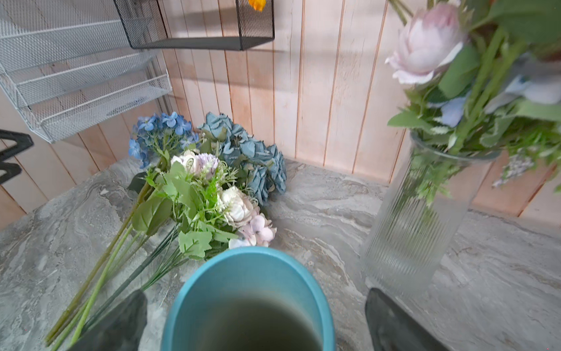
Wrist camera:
Can you tell how far the point at x=486, y=34 is from the camera? In inches, please. Roughly is fine. Format: JSON
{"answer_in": 6}
The point at x=395, y=191 or the point at x=133, y=152, which one's closer? Format: JSON
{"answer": "point at x=395, y=191"}
Would the point at x=387, y=227 be more than 30 inches from the camera in this shot? Format: JSON
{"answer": false}
what is distance of the point at x=197, y=194 to the camera
In inches, please. Roughly is fine. Format: JSON
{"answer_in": 11}
